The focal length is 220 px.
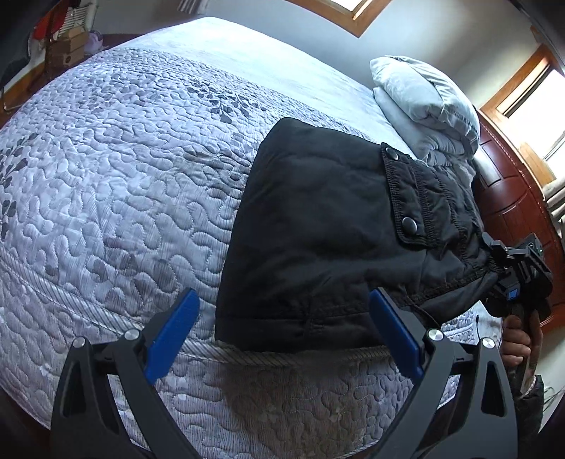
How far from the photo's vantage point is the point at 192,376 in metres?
0.140

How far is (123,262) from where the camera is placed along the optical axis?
0.152 metres

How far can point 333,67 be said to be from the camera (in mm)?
1434

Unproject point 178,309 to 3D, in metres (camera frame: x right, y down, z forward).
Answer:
(-0.049, 0.036, 0.088)

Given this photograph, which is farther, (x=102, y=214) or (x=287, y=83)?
(x=287, y=83)

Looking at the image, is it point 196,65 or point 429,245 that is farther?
point 196,65

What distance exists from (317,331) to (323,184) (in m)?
0.111

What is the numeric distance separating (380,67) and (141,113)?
1.345m

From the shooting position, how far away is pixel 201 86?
346 mm

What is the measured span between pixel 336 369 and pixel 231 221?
206 mm

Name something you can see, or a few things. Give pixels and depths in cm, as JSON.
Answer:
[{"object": "bed", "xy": [105, 176], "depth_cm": 17.4}, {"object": "black pants", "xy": [317, 230], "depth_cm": 15.3}]

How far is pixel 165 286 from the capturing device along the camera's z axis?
0.540 feet

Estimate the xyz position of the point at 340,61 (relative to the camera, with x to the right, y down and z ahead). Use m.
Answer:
(0.485, -1.463, 1.382)

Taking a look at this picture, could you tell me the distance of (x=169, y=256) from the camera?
0.178 metres

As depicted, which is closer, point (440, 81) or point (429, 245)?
point (429, 245)

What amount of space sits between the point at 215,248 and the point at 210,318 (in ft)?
0.224

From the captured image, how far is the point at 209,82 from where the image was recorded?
1.236ft

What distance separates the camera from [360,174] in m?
0.190
